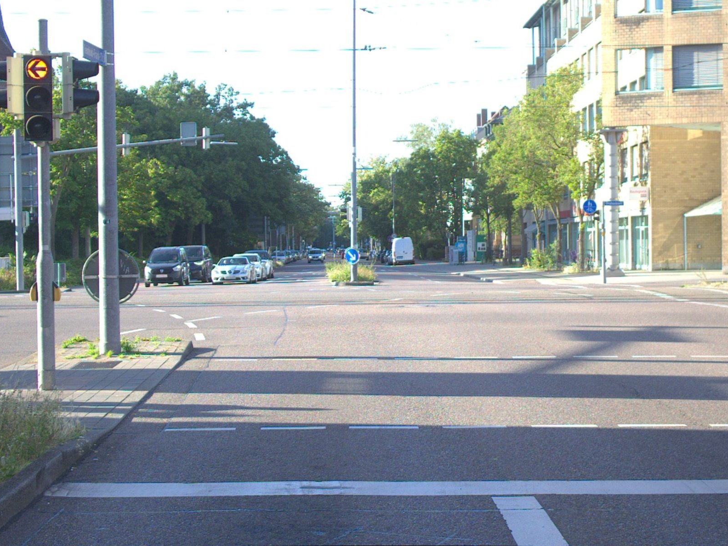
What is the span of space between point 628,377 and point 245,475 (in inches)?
277

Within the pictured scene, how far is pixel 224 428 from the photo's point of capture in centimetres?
1229

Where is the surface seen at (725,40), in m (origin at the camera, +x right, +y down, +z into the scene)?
(16.21, -10.34, 69.57)

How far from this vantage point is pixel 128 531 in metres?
8.16

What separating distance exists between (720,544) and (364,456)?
11.6 feet

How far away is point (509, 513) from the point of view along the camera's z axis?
868 centimetres

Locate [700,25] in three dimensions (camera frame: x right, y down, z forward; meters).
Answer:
(15.16, -11.06, 69.96)

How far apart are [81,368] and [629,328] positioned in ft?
29.5

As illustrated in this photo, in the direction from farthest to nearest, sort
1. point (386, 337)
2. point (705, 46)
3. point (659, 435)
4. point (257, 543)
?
point (705, 46), point (386, 337), point (659, 435), point (257, 543)

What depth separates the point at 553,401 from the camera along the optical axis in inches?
548

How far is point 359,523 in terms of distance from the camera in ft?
27.4

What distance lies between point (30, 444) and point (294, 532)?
8.31 feet

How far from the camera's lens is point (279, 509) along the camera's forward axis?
8.77m

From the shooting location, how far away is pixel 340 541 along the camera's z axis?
7856 mm

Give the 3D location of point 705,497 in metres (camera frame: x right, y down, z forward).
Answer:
(2.00, 1.31, 9.14)

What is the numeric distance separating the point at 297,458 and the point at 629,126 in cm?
6283

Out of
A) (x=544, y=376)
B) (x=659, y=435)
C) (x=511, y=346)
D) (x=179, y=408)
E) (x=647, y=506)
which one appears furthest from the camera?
(x=511, y=346)

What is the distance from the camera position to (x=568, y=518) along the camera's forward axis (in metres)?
8.46

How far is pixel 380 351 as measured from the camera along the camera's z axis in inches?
760

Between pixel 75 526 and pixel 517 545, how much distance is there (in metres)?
2.33

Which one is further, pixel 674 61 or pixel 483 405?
pixel 674 61

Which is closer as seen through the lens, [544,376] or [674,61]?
[544,376]

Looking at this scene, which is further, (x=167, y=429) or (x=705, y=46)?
(x=705, y=46)
